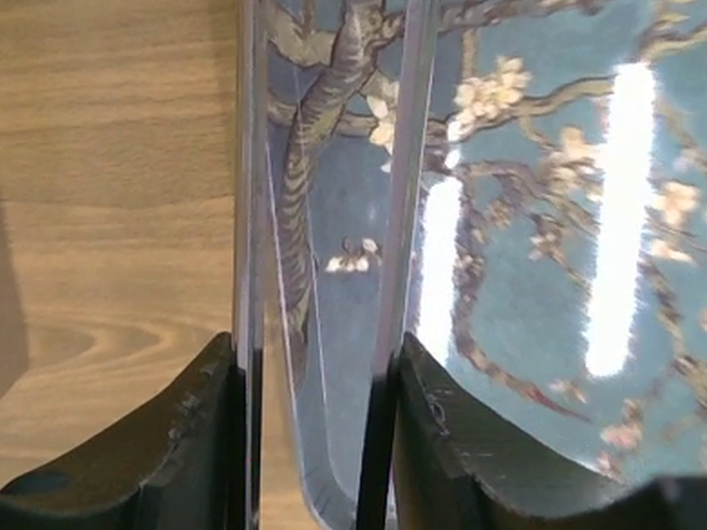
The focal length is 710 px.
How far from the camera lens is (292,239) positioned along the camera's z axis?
10.11 inches

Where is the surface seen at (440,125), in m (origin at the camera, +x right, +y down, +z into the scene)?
(0.030, -0.049, 0.248)

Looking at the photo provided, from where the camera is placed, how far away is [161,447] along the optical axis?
0.086 meters

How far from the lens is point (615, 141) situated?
248mm

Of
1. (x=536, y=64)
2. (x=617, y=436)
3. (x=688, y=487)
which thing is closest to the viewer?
(x=688, y=487)

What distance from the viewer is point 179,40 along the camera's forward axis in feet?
0.806

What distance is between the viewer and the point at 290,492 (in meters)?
0.314

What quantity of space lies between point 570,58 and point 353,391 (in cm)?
14.9

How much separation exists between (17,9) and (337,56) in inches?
4.51

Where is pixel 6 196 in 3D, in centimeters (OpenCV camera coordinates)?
(-13.5, -2.7, 26.7)

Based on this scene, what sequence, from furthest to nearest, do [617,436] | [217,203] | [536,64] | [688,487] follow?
[617,436] > [217,203] > [536,64] > [688,487]

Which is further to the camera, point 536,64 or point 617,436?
point 617,436

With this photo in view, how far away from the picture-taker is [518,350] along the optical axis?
0.914 feet

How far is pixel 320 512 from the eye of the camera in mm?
293

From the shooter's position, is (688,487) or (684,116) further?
(684,116)

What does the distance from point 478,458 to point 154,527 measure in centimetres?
3.7

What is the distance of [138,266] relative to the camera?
277 millimetres

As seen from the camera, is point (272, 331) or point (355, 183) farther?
point (272, 331)

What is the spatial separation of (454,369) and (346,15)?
140 millimetres

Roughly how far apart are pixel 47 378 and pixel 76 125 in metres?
0.111

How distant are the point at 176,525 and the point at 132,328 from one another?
217 millimetres

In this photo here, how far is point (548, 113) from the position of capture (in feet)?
0.804

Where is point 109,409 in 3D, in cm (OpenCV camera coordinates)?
(-10.6, 6.3, 30.1)
